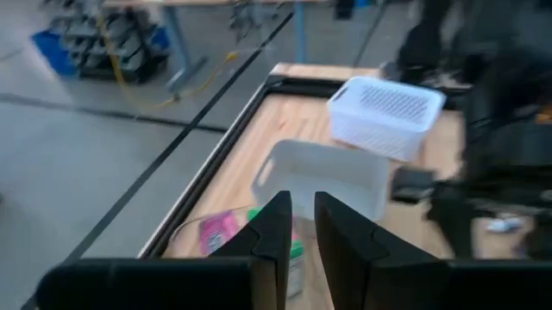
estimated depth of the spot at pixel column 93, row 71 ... 2879 millimeters
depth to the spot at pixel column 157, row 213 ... 1603 millimeters
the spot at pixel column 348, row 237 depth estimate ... 68 millimeters
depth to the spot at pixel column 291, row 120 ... 680 millimeters
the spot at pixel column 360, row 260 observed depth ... 61 millimeters
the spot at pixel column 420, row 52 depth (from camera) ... 576 millimeters
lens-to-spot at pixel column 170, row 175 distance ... 1826 millimeters
